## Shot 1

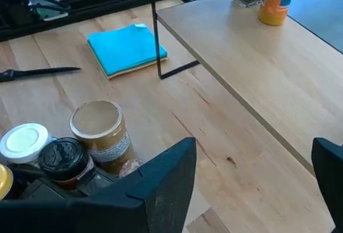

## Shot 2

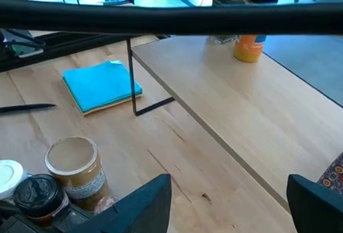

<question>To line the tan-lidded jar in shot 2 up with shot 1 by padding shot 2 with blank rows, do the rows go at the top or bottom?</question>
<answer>Bottom.</answer>
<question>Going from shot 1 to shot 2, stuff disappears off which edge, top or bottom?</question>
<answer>Bottom.</answer>
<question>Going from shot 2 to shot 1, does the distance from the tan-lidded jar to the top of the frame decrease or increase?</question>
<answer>Decrease.</answer>
